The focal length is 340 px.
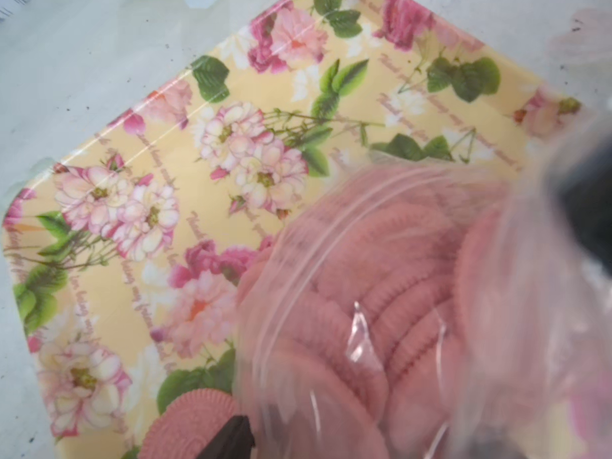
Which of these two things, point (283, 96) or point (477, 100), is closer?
point (477, 100)

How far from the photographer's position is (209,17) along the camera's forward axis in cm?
24.0

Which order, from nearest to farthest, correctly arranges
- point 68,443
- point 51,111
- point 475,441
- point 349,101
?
1. point 475,441
2. point 68,443
3. point 349,101
4. point 51,111

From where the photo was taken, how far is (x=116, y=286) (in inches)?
6.45

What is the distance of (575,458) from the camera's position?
0.08 meters

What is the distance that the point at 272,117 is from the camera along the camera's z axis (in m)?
0.18

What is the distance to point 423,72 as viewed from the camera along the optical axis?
16.3cm

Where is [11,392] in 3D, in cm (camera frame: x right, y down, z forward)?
(-12.1, 6.5, 16.2)

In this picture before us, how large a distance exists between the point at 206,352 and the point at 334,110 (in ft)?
0.38

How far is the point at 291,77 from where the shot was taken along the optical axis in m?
0.19

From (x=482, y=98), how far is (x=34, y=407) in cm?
22.7

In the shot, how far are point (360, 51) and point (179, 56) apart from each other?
0.384 feet

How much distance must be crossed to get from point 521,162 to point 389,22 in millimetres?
102

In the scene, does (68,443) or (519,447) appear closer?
(519,447)

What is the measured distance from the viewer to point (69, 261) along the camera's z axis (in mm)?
179

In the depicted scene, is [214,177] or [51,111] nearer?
[214,177]

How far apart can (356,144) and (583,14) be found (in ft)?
0.43

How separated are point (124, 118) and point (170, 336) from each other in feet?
0.36

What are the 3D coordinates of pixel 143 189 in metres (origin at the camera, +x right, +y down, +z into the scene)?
(-0.078, -0.018, 0.184)

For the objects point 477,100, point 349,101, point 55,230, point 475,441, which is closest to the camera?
point 475,441

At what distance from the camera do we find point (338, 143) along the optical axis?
15.9cm

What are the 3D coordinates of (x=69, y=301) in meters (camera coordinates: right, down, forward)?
(-0.102, 0.030, 0.168)

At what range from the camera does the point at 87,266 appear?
174 millimetres
